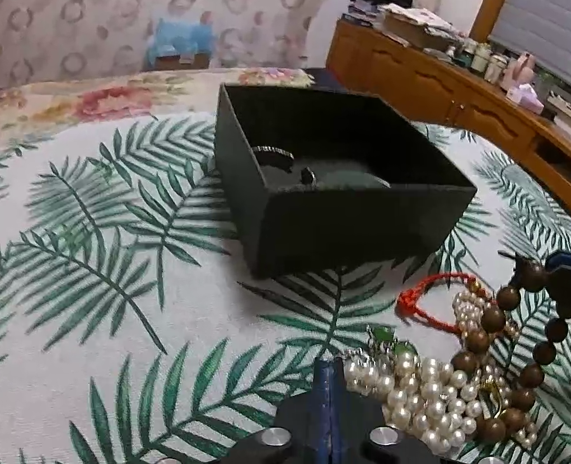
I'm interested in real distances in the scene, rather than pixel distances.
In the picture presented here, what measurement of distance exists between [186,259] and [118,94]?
1.10 meters

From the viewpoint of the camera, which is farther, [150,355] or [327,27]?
[327,27]

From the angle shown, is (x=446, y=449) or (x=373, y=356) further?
(x=373, y=356)

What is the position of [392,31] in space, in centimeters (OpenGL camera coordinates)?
(54.3, 114.0, -161.4)

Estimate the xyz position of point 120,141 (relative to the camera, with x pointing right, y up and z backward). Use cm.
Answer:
(-13.3, 7.5, -24.7)

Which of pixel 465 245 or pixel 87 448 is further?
pixel 465 245

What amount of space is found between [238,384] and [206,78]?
127.6cm

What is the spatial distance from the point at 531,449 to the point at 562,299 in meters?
0.08

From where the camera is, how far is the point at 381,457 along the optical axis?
6.7cm

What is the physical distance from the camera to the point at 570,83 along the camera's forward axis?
45.07 inches

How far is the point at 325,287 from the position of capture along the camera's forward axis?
178mm

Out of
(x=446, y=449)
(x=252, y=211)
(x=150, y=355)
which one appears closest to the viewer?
(x=446, y=449)

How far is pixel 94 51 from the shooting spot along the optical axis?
4.990ft

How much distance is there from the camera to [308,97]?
0.24m

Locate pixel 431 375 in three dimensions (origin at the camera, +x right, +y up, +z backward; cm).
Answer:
(5.9, -5.7, -12.1)

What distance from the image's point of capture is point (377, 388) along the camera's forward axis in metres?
0.12

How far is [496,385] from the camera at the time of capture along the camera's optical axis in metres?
0.14

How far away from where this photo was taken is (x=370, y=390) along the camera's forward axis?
0.392 ft

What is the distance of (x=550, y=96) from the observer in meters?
1.22

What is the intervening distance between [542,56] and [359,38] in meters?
1.06

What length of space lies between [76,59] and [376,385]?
2.12m

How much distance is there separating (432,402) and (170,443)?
0.10m

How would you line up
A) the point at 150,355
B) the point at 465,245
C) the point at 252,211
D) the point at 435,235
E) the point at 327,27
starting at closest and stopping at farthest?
the point at 150,355 < the point at 252,211 < the point at 435,235 < the point at 465,245 < the point at 327,27
